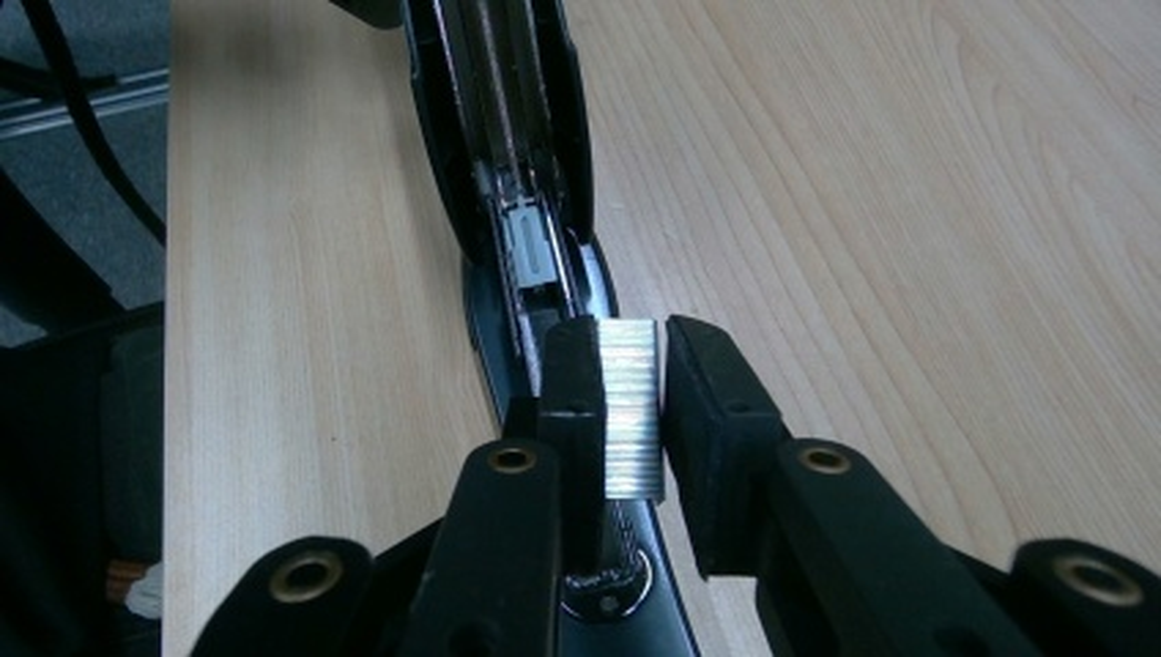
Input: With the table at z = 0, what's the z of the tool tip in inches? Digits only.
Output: 3.7
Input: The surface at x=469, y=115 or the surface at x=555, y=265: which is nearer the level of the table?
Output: surface at x=555, y=265
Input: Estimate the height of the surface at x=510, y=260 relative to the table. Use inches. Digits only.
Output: 1.6
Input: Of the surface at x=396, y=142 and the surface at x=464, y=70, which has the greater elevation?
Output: surface at x=464, y=70
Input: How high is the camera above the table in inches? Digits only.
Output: 7.8
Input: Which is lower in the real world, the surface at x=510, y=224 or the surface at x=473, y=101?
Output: surface at x=510, y=224
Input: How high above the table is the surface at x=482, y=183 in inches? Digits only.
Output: 1.7
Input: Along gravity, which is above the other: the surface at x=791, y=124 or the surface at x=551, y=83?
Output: surface at x=551, y=83
